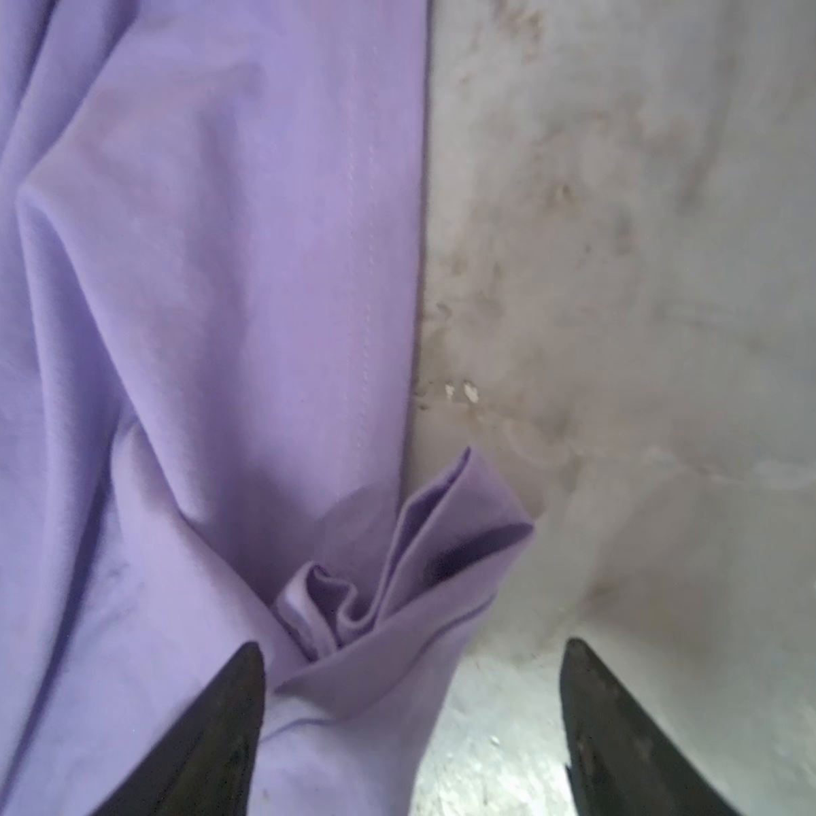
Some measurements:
**Question:** What's the forward offset of the purple cloth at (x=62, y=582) from the fingertips along the tool axis (metres)? Round it. Answer in JSON.
**Answer:** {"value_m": 0.06}

**Question:** how much left or right till im lined up with the purple cloth
(in metres) Round it. Answer in JSON. Positive means left.
**Answer:** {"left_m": 0.12}

